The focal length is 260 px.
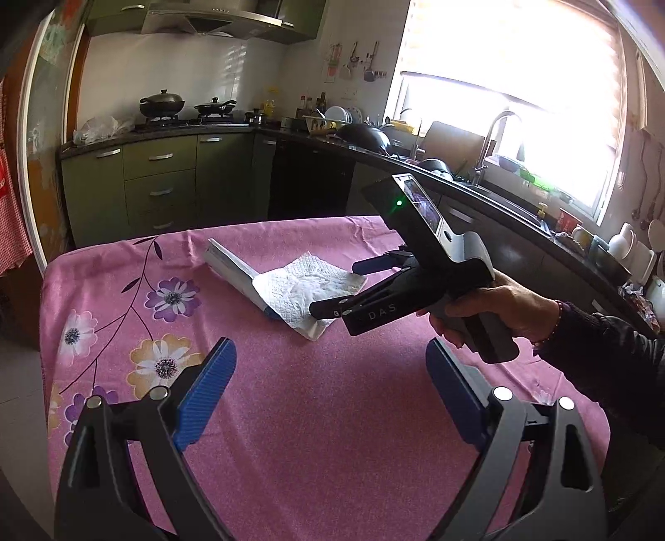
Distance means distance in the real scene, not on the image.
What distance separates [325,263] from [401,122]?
4.497ft

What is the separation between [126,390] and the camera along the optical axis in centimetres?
13.5

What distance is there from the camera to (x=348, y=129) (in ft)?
3.508

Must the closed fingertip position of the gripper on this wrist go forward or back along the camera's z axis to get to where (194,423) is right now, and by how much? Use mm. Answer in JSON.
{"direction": "back", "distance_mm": 63}

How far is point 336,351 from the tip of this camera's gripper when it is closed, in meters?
0.099

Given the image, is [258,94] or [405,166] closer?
[405,166]

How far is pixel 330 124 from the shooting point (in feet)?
4.174

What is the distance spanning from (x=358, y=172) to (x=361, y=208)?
5.95 inches

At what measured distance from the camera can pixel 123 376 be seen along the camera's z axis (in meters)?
0.143

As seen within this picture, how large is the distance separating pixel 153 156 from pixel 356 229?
1.356 m

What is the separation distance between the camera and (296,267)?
0.318 metres

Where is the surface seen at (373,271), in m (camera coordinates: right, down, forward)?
(0.053, -0.002, 0.310)

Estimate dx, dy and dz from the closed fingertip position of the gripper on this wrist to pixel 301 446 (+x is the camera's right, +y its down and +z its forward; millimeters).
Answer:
(-19, 83, 13)

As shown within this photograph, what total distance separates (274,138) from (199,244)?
127.7 centimetres

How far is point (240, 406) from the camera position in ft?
0.522

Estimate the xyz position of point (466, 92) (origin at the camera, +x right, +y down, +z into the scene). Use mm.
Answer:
(776, -1030, 1038)

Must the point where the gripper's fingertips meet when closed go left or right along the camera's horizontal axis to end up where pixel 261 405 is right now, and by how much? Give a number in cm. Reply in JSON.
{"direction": "left", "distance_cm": 5.0}

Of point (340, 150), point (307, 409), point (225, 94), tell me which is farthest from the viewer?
point (225, 94)

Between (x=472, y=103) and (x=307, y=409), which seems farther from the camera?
(x=472, y=103)

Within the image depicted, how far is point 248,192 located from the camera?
1660 mm

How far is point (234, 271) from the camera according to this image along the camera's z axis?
9.99 inches

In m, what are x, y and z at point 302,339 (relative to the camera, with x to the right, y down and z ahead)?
(-0.025, 0.060, 0.227)

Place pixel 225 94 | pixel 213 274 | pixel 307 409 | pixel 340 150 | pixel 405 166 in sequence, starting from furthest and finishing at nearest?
pixel 225 94
pixel 340 150
pixel 405 166
pixel 213 274
pixel 307 409

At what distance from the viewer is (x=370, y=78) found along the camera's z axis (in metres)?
1.331

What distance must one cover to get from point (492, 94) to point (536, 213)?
0.703 metres

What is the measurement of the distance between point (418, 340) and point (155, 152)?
1538 mm
